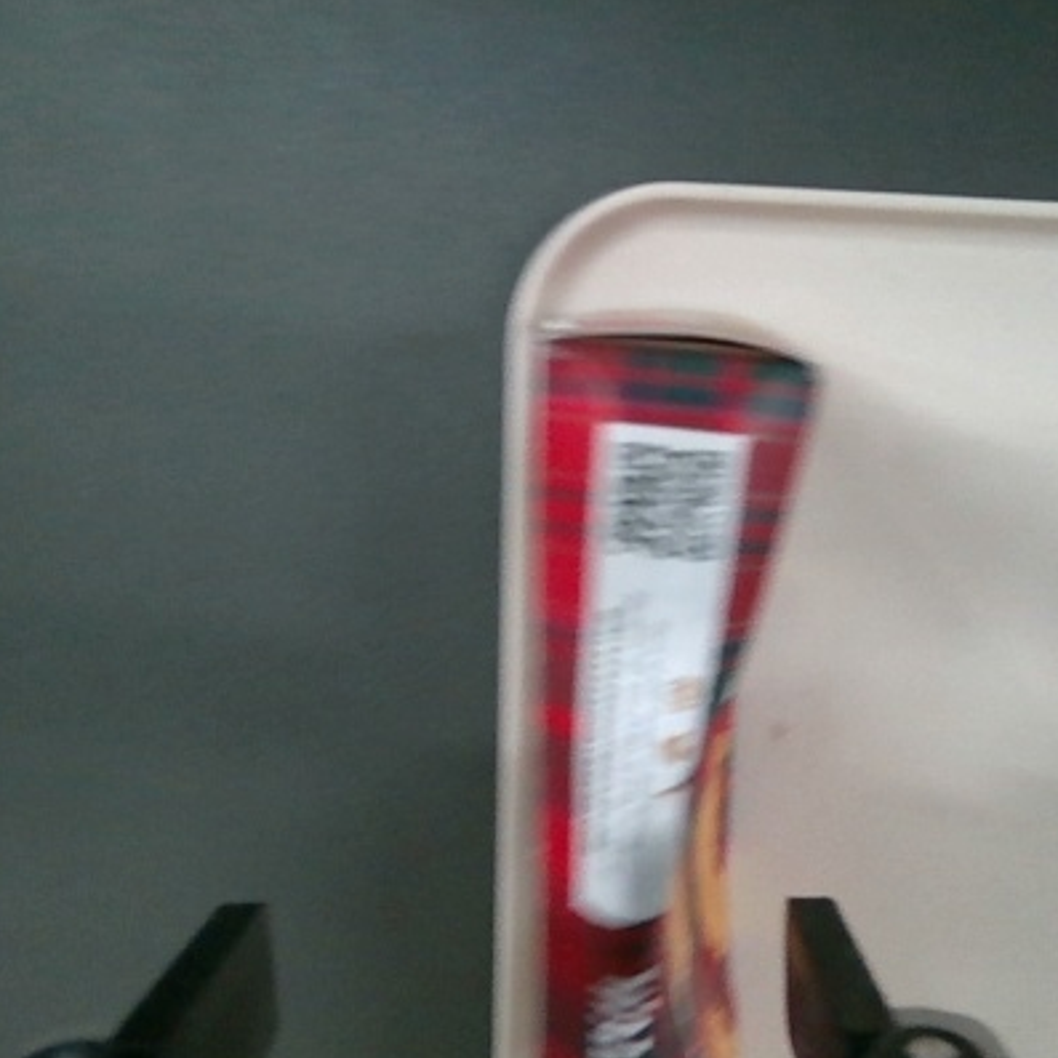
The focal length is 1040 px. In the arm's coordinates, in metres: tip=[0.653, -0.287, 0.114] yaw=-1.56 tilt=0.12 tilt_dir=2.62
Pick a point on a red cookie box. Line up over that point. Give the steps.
Red cookie box: pixel (656, 790)
Going straight down, the gripper lands at: (520, 919)
Offset right in the image: about 0.021 m
Offset up in the image: about 0.027 m
Image right, in the arm's axes = (cos(yaw), sin(yaw)) = (cos(-1.56), sin(-1.56)) = (0.011, -1.000)
Image up, in the arm's axes = (-sin(yaw), cos(yaw)) = (1.000, 0.011)
Move = offset right * image right + offset up * image up = 0.021 * (0.011, -1.000) + 0.027 * (1.000, 0.011) = (0.027, -0.021) m
Goal = tip + move = (0.653, -0.287) + (0.027, -0.021) = (0.680, -0.308) m
Distance to move = sqrt(0.027^2 + (-0.021)^2) = 0.034 m
Lined up before moving (within 0.02 m)? 0.034 >= 0.02, so no
